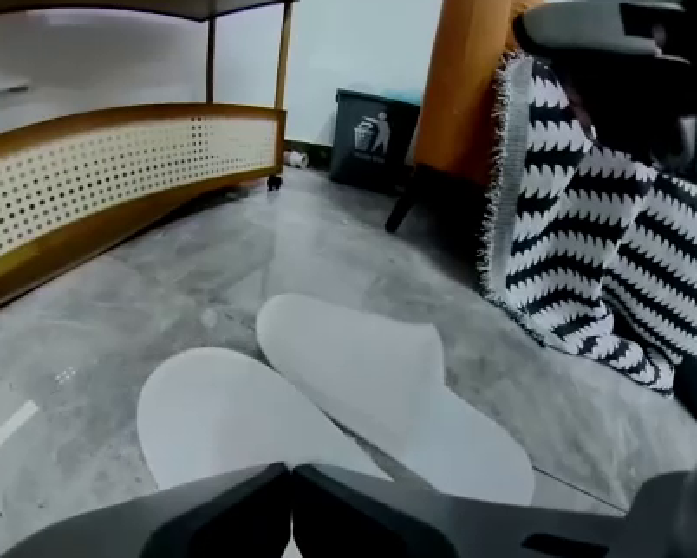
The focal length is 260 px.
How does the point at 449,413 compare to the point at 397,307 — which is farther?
the point at 397,307

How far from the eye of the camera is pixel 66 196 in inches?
8.21

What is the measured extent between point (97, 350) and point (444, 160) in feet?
1.717

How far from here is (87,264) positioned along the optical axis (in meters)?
0.259

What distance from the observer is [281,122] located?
57.3 cm

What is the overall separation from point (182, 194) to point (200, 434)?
0.405m

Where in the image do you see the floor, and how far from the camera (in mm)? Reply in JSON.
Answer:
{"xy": [70, 361], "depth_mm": 143}

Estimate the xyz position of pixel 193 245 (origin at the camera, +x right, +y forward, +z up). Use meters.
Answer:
(-0.229, 0.354, 0.059)

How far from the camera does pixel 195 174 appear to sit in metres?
0.399

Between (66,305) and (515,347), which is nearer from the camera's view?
(66,305)

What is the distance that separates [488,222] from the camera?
395 mm

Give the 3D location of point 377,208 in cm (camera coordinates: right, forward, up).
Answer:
(7.7, 71.5, 18.7)

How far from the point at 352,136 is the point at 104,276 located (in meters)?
0.805

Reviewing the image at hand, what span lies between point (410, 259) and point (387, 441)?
0.347 m

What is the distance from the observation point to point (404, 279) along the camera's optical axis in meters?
0.403

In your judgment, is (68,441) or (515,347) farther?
(515,347)

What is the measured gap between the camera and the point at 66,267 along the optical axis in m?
0.232

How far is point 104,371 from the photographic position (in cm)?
14.9
